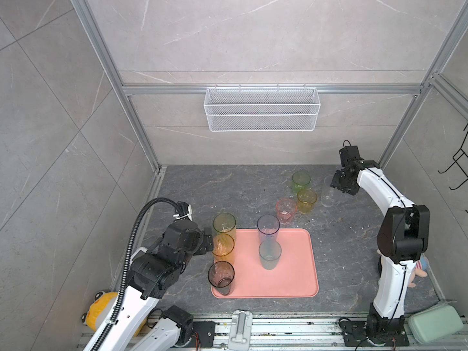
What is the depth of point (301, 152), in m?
1.229
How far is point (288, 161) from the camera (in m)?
1.245
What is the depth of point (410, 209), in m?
0.565
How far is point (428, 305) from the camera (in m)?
0.805
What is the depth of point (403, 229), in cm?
54.6
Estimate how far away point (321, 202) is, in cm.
107.3
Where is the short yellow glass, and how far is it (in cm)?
(305, 197), 104.2 cm
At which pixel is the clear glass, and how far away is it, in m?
(328, 196), 1.017 m
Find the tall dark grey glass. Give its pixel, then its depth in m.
(221, 277), 0.834 m
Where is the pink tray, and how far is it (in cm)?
(296, 275), 90.2 cm
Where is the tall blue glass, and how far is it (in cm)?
(265, 223), 85.3 cm
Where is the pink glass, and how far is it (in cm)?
(285, 210), 104.4 cm
